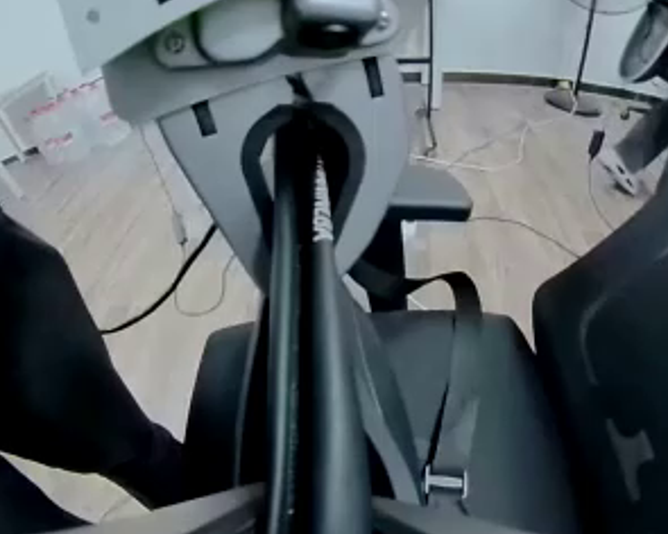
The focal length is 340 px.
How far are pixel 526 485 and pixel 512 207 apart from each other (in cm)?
123.6

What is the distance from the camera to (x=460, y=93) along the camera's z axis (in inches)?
87.98

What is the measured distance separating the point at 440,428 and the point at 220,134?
0.398 meters

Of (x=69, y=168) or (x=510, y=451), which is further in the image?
(x=69, y=168)

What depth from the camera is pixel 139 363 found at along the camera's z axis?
1.015m

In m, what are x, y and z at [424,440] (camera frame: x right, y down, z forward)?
(0.114, 0.210, 0.378)

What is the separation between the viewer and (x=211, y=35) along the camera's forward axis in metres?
0.095

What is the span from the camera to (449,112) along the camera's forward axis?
201.7cm

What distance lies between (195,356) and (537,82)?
293.9cm

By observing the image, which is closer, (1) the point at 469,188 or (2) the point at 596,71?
(1) the point at 469,188

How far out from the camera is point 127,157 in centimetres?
216.8

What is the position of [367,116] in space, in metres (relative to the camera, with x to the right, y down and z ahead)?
(0.014, -0.063, 0.139)

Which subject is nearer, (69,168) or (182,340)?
(182,340)

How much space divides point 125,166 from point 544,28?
120.61 inches

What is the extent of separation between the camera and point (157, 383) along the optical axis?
0.959 meters

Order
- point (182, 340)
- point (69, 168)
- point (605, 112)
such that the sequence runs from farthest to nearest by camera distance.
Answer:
point (69, 168) → point (605, 112) → point (182, 340)

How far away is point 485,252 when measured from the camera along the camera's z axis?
46.01 inches

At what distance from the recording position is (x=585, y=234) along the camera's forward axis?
3.927 feet

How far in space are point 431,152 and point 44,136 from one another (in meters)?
3.060

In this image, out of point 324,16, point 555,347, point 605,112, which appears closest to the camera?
point 324,16

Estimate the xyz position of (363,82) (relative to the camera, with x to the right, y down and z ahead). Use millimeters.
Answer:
(12, -75, 131)

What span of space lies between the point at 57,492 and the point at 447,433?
1.139m

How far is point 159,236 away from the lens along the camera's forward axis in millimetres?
1468
